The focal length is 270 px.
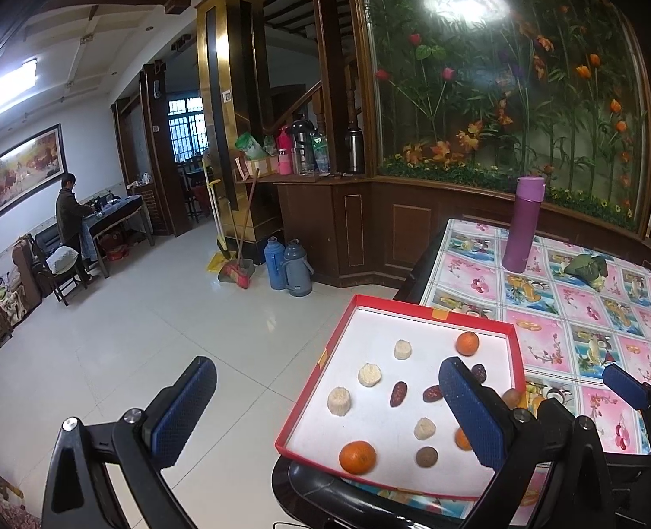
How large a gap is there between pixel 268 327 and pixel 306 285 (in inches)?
15.32

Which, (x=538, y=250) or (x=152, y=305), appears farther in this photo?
(x=152, y=305)

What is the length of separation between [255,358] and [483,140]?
5.578 feet

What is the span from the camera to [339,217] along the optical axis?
1.61 meters

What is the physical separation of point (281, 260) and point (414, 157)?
1.05 meters

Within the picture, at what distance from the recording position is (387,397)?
276mm

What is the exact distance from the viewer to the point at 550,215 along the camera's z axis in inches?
39.66

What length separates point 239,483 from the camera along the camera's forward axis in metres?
0.74

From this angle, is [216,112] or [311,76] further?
[311,76]

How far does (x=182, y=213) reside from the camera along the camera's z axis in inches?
128.98

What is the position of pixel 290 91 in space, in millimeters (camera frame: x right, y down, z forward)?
(-682, -3427, 4441)

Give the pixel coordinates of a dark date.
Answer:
(480, 372)

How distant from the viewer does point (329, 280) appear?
6.047 ft

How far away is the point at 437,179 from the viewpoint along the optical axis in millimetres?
1335

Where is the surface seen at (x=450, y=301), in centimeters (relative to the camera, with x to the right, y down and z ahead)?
(22.1, 6.3, 43.2)

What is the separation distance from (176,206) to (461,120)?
11.214 feet

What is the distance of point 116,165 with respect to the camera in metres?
3.38

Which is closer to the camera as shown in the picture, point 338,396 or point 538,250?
point 338,396
